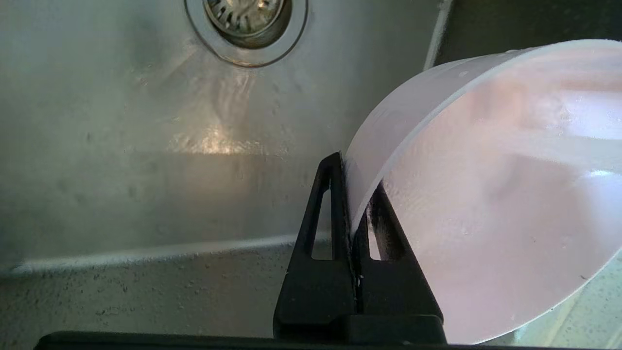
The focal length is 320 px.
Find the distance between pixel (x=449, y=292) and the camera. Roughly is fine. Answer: 7 inches
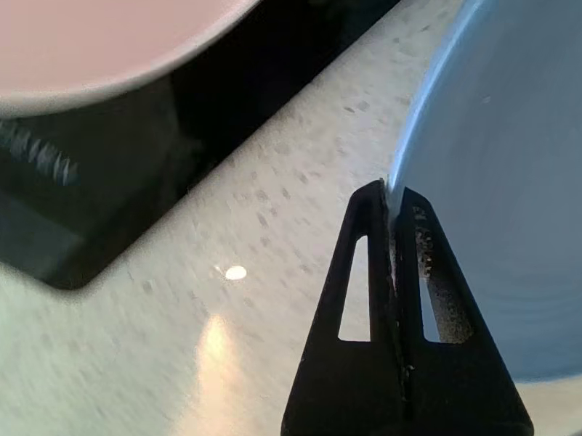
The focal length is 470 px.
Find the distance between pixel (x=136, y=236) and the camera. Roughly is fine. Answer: 7 inches
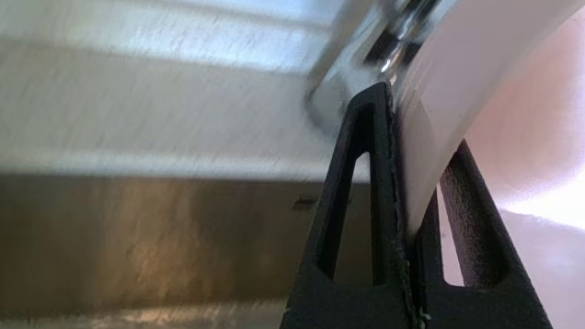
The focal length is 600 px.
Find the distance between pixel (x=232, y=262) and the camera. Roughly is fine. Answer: 20 inches
